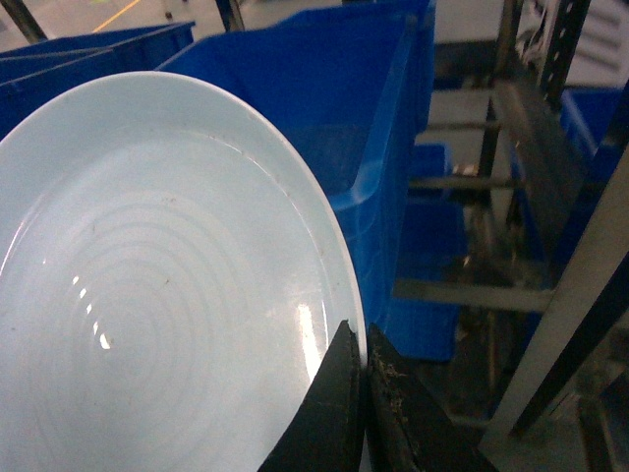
### Is the point at [312, 245] more in the foreground than the point at [139, 258]?
yes

### Range to the point at [140, 105]? Roughly is fine.
Roughly 0.13m.

### camera to the point at [230, 246] distance pls
Roughly is fine.
It's 0.13m away.

### Quick one: depth of the point at [47, 181]? Roughly is fine.
Roughly 0.15m from the viewpoint.

### Give the depth of the point at [180, 117] relative to the camera. Roughly is fine.
About 0.13m.

### Compute the depth of the point at [33, 176] in camera coordinates. Roughly is fine.
Around 0.15m.

